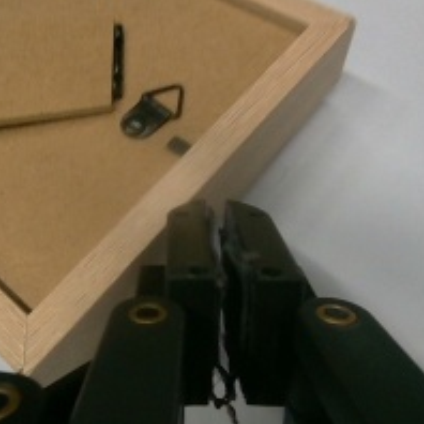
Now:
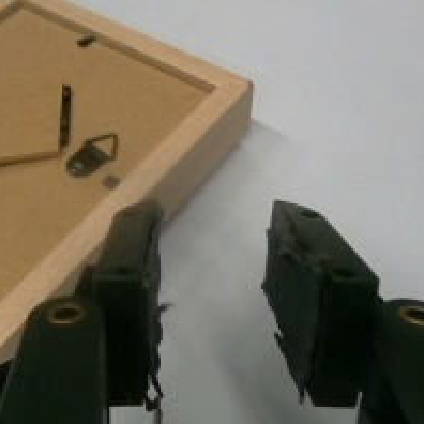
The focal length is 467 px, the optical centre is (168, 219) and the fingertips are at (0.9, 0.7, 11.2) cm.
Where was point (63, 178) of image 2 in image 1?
[117, 140]
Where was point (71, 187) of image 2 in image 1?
[128, 151]
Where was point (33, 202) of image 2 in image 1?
[81, 169]
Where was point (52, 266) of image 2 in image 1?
[109, 253]
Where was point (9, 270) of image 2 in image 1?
[54, 256]
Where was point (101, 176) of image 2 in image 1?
[165, 138]
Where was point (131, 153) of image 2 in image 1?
[201, 109]
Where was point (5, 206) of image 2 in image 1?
[47, 174]
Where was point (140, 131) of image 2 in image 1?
[211, 82]
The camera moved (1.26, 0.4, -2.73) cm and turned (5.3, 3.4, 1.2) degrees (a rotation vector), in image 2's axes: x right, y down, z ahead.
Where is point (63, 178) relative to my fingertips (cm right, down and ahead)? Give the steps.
In image 1: (117, 140)
Lens distortion: small
With the camera's turn undone = (117, 140) rotated by (-5.3, -3.4, -1.2) degrees = (88, 185)
Disparity in x = 88 − 63 = 25 px
Pixels from centre = 88 − 168 = -80 px
Depth = (focal length × move right − pixels from centre × move ahead) / disparity = (467 × 1.26 − (-80) × (-2.73)) / 25 = (588.42 − 218.4) / 25 = 370.02 / 25 = 14.8 cm
Right of the camera = (x − centre x) × depth / focal length = (63 − 168) × 14.8 / 467 = -3.3 cm
Down from the camera = (y − centre y) × depth / focal length = (178 − 219) × 14.8 / 467 = -1.3 cm
From the fingertips = (right, down, depth) − fingertips = (-3.3, -1.3, 14.8) − (0.9, 0.7, 11.2) = (-4.2, -2.0, 3.6) cm
If I closed now, would that point be between the fingertips? no
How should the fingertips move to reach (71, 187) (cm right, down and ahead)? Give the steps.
In image 1: (128, 151)
Lens distortion: small
With the camera's turn undone = (128, 151) rotated by (-5.3, -3.4, -1.2) degrees = (99, 195)
Disparity in x = 99 − 71 = 28 px
Pixels from centre = 99 − 168 = -69 px
Depth = (focal length × move right − pixels from centre × move ahead) / disparity = (467 × 1.26 − (-69) × (-2.73)) / 28 = (588.42 − 188.37) / 28 = 400.05 / 28 = 14.3 cm
Right of the camera = (x − centre x) × depth / focal length = (71 − 168) × 14.3 / 467 = -3.0 cm
Down from the camera = (y − centre y) × depth / focal length = (187 − 219) × 14.3 / 467 = -1.0 cm
From the fingertips = (right, down, depth) − fingertips = (-3.0, -1.0, 14.3) − (0.9, 0.7, 11.2) = (-3.9, -1.7, 3.1) cm
If I closed now, would that point be between the fingertips? no
